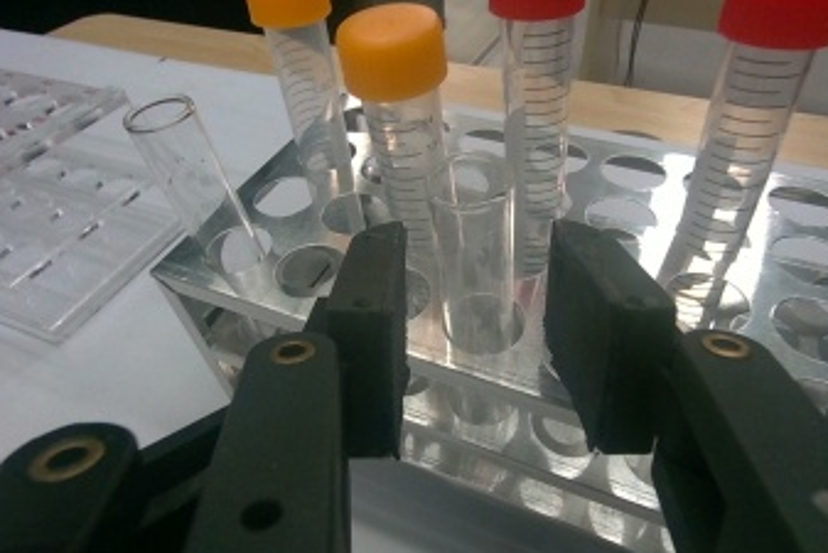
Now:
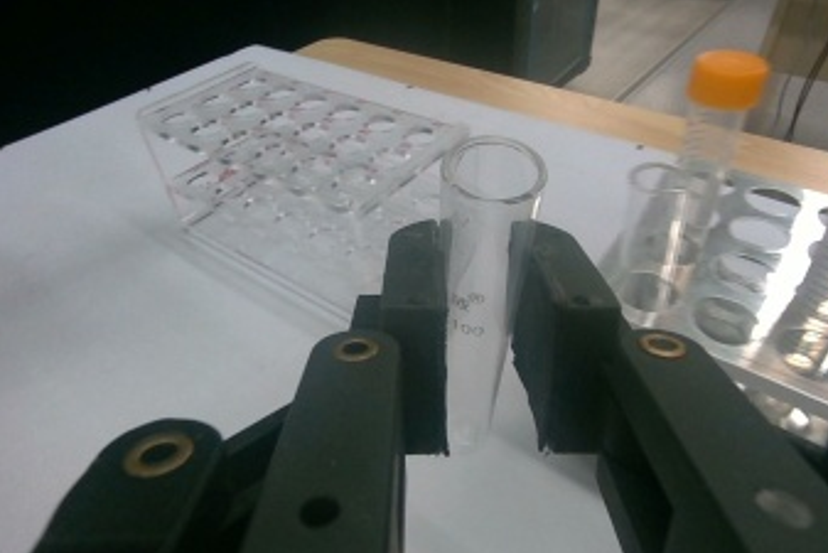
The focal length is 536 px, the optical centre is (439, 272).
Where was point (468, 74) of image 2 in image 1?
[243, 41]
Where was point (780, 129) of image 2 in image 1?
[620, 72]
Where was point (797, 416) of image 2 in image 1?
hidden
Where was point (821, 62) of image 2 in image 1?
[644, 5]
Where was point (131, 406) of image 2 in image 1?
out of view
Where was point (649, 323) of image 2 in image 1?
[228, 284]
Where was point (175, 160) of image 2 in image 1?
out of view
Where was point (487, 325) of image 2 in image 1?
moved
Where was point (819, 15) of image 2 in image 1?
out of view
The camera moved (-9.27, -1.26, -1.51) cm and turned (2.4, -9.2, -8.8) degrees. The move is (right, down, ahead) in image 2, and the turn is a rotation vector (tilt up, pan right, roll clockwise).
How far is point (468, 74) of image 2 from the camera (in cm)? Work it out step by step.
Same point in image 1: (243, 41)
Lens distortion: small
Without the rotation = (243, 41) rotated by (-2.4, 9.2, 8.8) degrees = (371, 56)
Shift in x = 371 − 468 = -97 px
Pixels from centre = 371 − 439 = -68 px
Depth = (focal length × move right − pixels from centre × move ahead) / shift = (536 × (-9.27) − (-68) × (-1.51)) / (-97) = (-4968.72 − 102.68) / (-97) = -5071.4 / (-97) = 52.3 cm
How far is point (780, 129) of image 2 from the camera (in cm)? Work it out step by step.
Same point in image 1: (620, 72)
Lens distortion: small
Without the rotation = (620, 72) rotated by (-2.4, 9.2, 8.8) degrees = (748, 122)
Shift in x = 748 − 780 = -32 px
Pixels from centre = 748 − 439 = 309 px
Depth = (focal length × move right − pixels from centre × move ahead) / shift = (536 × (-9.27) − 309 × (-1.51)) / (-32) = (-4968.72 − (-466.59)) / (-32) = -4502.13 / (-32) = 140.7 cm
